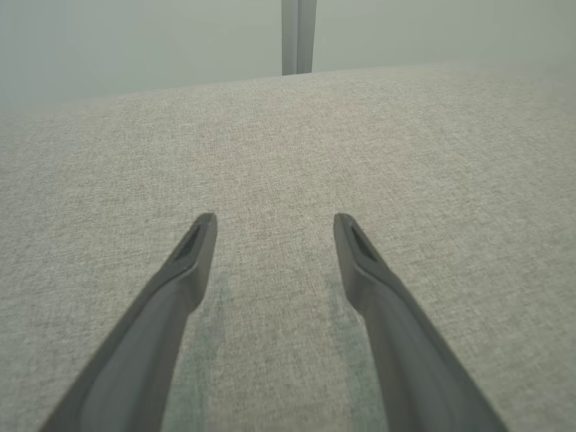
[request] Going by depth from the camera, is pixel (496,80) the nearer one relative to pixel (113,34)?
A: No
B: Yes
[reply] B
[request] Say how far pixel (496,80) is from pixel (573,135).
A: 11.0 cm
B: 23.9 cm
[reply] A
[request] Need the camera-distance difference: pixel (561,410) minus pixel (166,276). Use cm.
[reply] 2.1 cm
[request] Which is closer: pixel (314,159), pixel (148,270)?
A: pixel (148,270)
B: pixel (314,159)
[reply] A
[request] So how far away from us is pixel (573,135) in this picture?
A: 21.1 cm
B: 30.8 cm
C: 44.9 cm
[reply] A
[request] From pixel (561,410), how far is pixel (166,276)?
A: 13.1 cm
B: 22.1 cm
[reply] A
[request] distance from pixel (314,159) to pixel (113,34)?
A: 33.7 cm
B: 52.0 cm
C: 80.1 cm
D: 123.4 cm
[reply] B
